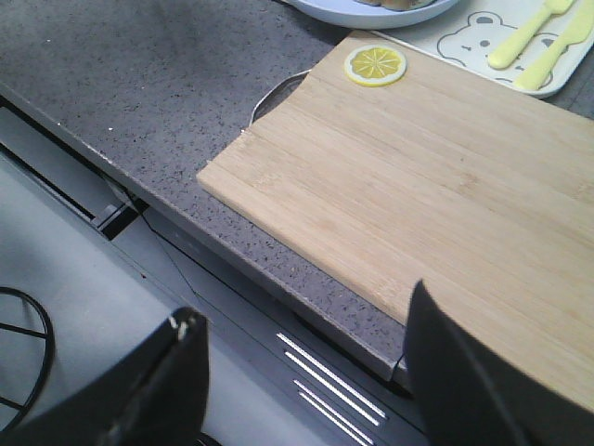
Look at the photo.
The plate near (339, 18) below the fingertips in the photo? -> No.
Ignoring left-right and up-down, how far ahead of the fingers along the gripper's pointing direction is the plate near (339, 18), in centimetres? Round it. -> Roughly 40 centimetres.
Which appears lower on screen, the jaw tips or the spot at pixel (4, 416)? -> The spot at pixel (4, 416).
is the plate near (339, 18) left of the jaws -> No.
